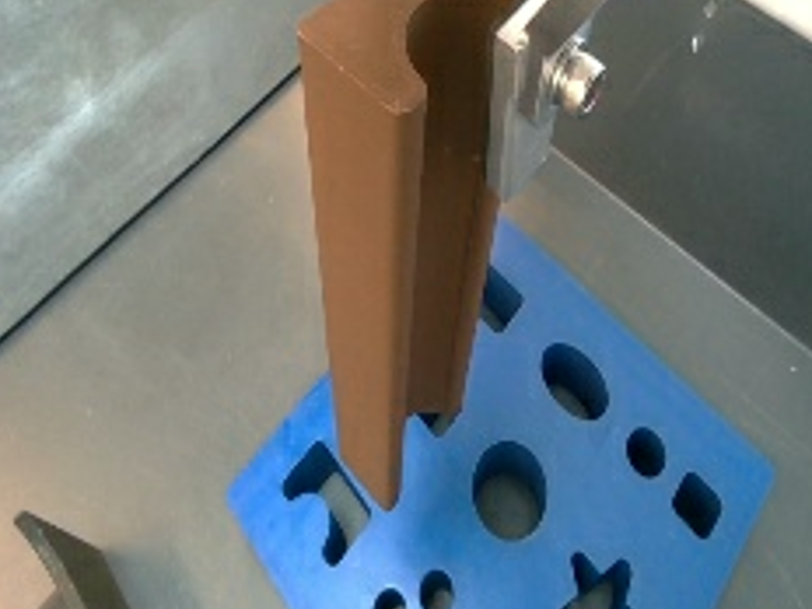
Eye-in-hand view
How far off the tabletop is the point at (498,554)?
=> 4.9 centimeters.
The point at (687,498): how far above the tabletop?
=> 2.8 centimeters.
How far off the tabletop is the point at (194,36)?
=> 5.4 centimeters.
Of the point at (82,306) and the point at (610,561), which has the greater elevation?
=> The point at (610,561).
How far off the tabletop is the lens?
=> 37.3 centimeters.
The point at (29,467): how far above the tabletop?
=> 0.0 centimeters.
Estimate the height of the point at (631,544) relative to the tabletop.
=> 4.9 centimeters.
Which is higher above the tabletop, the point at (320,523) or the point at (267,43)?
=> The point at (320,523).
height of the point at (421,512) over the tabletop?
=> 4.9 centimeters.
